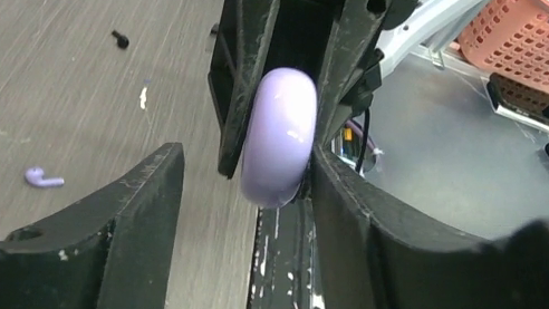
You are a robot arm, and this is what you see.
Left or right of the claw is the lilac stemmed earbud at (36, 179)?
Left.

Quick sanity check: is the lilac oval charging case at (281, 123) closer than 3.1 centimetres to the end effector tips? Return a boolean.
True

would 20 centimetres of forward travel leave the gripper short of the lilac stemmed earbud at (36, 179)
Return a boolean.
False

